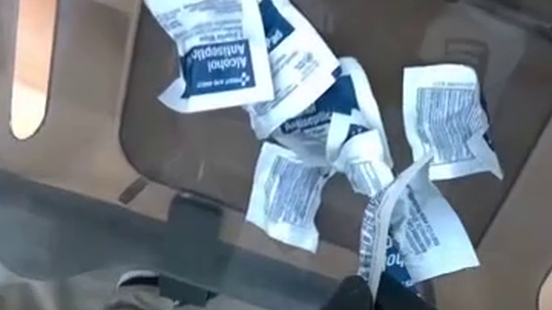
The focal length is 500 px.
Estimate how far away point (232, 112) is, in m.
0.22
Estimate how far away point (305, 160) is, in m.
0.21
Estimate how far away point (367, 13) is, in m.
0.20
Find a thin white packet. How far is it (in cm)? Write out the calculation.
Pixel: (289, 177)
Endpoints: (251, 189), (319, 203)
Size in the image = sqrt((319 - 251)^2 + (203 - 189)^2) = 69 px
Physical size ≈ 3.2 cm
Depth = focal length * physical size / size in the image = 500 * 3.2 / 69 = 23.2 cm
